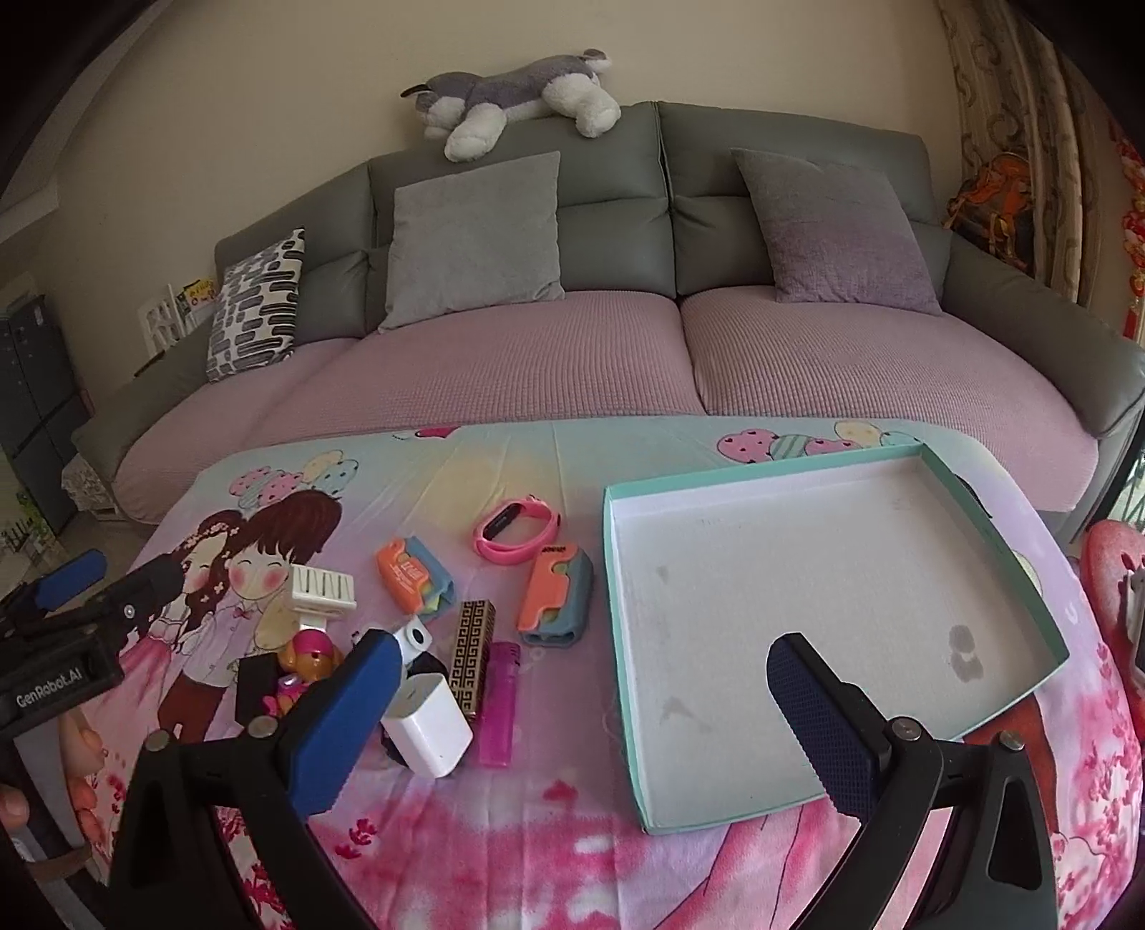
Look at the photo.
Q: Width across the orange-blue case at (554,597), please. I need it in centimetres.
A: 4.1 cm
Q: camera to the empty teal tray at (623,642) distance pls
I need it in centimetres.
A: 23.3 cm
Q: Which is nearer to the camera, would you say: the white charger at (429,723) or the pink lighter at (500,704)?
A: the white charger
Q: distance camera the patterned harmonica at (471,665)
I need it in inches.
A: 9.7 in
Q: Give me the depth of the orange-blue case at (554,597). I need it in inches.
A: 10.6 in
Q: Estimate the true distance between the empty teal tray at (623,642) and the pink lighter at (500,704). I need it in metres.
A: 0.079 m
